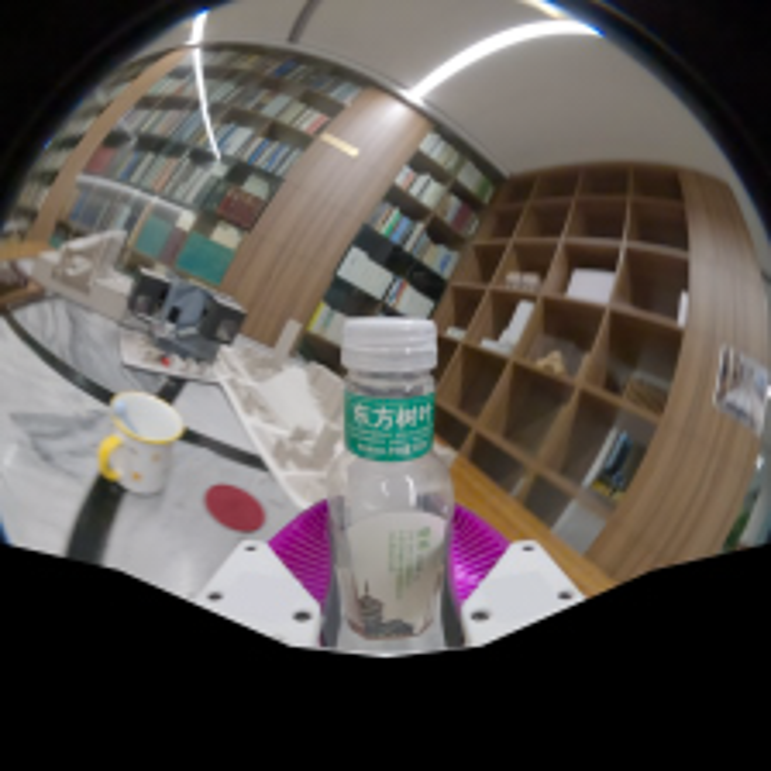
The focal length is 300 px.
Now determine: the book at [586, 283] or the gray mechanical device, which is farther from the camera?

The book.

